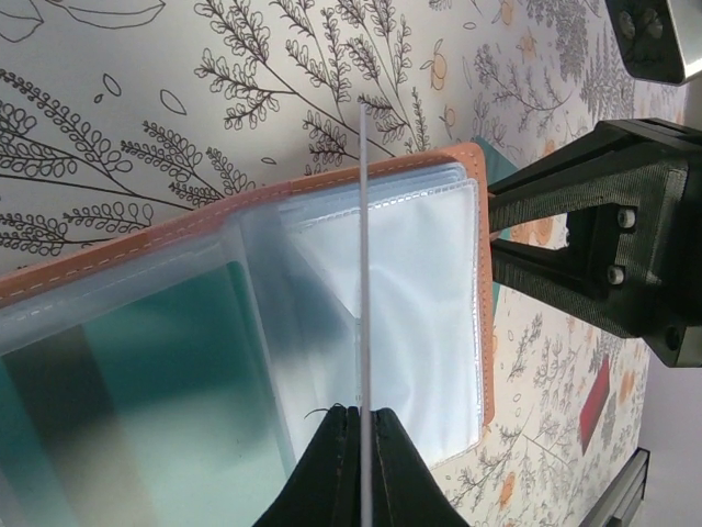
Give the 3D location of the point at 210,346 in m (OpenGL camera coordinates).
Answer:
(-0.031, -0.018, -0.104)

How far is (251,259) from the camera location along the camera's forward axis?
10.9 centimetres

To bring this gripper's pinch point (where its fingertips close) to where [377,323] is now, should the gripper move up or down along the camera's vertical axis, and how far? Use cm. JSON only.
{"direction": "up", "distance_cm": 1.8}

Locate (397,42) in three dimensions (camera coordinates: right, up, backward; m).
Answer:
(0.016, 0.075, -0.161)

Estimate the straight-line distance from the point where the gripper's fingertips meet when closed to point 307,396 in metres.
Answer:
0.031

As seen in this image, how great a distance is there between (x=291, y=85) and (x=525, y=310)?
0.675ft

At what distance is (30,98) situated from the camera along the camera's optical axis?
0.085m

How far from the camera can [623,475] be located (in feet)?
1.966

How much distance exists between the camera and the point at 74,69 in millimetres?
90

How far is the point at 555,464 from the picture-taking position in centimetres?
36.2

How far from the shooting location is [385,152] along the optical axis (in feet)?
0.536

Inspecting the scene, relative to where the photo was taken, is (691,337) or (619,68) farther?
(619,68)

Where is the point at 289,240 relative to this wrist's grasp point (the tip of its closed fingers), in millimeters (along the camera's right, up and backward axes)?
(-17, 39, -17)

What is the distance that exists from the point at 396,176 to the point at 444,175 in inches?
0.64

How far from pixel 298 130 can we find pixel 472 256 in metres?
0.064

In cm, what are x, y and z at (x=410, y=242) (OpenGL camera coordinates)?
(1.6, 0.6, -13.0)

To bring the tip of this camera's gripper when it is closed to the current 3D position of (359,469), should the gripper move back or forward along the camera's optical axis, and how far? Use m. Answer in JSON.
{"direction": "back", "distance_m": 0.024}

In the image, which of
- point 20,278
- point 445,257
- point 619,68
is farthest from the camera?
point 619,68

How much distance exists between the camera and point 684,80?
149mm

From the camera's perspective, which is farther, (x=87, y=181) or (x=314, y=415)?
(x=314, y=415)

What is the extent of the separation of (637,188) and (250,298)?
0.123 meters

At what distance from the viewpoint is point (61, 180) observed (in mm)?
91

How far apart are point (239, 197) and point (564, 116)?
0.248 meters

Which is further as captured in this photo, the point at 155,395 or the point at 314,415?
the point at 314,415

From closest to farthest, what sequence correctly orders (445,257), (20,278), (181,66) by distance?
(20,278)
(181,66)
(445,257)

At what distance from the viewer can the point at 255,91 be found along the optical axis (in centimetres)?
12.1

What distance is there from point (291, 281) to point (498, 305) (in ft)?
0.531
